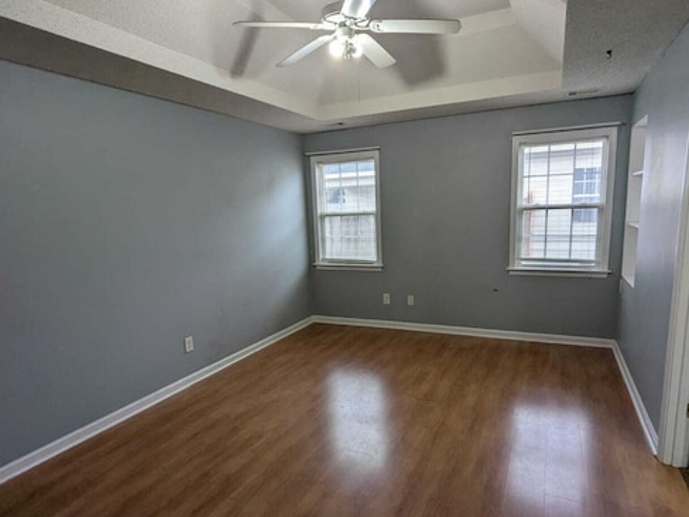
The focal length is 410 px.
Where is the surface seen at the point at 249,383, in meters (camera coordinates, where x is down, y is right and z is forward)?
(1.10, -0.83, 3.49)

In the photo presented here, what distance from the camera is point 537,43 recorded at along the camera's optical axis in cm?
322

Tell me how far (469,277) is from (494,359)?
3.27 feet

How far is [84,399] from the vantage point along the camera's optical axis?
106 inches

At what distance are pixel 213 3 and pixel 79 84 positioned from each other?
1013mm

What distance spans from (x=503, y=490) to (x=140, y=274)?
111 inches

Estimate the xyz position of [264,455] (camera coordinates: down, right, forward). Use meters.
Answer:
(1.21, -0.49, 2.42)

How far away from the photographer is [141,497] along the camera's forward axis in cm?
209

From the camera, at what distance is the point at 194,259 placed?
3.57 m

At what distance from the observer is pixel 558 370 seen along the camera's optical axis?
11.2ft

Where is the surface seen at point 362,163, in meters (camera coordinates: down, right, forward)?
(-1.11, 0.21, 4.86)

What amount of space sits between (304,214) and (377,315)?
1565 mm

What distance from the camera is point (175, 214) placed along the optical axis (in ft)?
11.1

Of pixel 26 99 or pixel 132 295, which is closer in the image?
pixel 26 99

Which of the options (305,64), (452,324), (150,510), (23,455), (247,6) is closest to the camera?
(150,510)

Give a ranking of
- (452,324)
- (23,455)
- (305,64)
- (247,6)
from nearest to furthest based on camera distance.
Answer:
(23,455) < (247,6) < (305,64) < (452,324)

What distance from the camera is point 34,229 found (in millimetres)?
2465

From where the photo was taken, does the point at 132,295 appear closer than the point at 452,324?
Yes

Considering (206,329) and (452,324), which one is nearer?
(206,329)

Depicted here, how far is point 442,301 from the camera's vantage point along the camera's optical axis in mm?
4574

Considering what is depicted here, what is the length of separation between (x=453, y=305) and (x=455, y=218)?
974 mm

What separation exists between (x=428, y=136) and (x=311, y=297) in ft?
7.97

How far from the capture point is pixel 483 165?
423 cm
